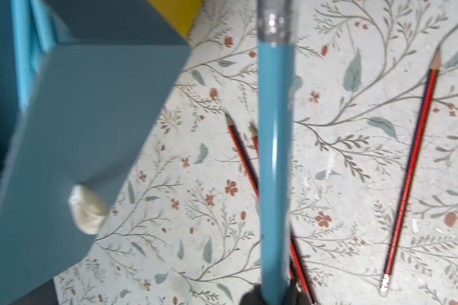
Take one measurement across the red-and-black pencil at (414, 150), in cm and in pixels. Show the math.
Real span ≈ 18.4 cm
Endpoints: (381, 294), (439, 47)
Span in the image = √((439 - 381)² + (294 - 47)²) = 254 px
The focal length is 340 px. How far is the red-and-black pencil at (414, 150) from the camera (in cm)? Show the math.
Depth = focal length · real span / span in the image = 340 · 18.4 / 254 = 24.6 cm
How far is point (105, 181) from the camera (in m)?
0.193
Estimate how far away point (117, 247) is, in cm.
48.1
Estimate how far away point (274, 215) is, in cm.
8.1
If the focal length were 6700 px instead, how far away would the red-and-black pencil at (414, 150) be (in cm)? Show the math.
Depth = focal length · real span / span in the image = 6700 · 18.4 / 254 = 485.4 cm
